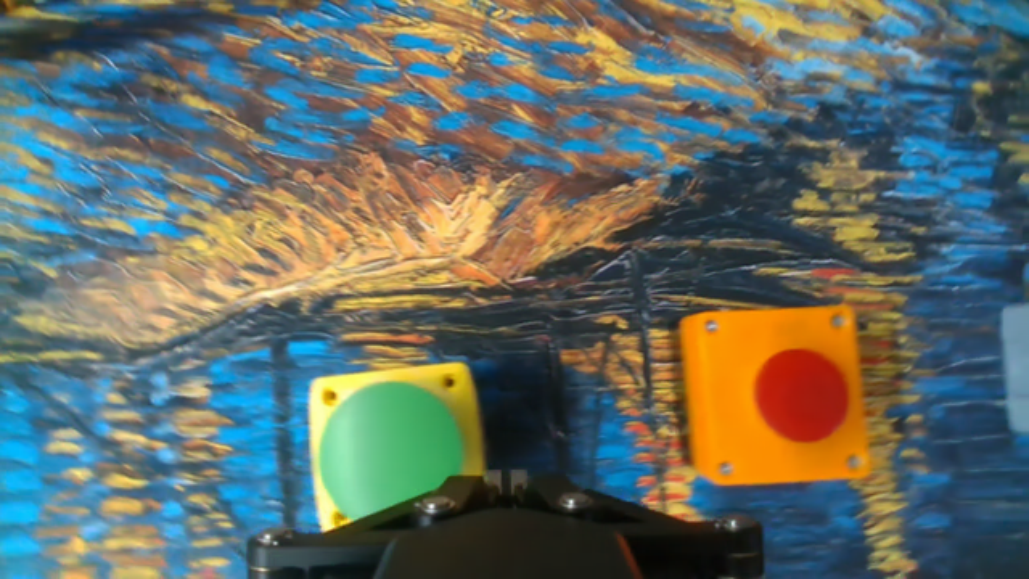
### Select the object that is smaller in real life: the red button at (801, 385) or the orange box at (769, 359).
red button

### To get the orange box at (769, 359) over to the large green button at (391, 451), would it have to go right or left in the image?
left

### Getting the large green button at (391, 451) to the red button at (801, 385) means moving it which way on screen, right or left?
right

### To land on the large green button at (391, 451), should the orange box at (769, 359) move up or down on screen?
down

